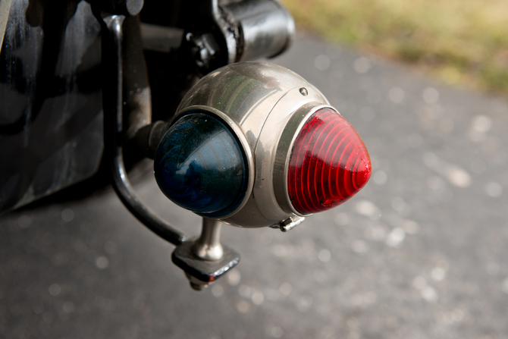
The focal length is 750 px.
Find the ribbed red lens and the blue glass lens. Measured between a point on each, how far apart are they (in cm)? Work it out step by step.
Ribbed red lens: at (326, 163), depth ≈ 40.1 cm
Blue glass lens: at (202, 165), depth ≈ 39.5 cm
Offset in the image plane ≈ 6.6 cm
Depth offset = 40.1 - 39.5 = 0.6 cm
Distance = sqrt(offset in the image plane^2 + depth offset^2) = sqrt(6.6^2 + 0.6^2) = 6.6 cm
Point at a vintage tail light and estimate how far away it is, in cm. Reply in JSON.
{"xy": [259, 149], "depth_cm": 40.6}
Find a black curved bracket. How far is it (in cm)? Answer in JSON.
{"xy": [117, 133], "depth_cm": 48.8}
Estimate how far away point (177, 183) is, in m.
0.398
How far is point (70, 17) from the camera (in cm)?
48.0
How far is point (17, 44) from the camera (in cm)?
45.6
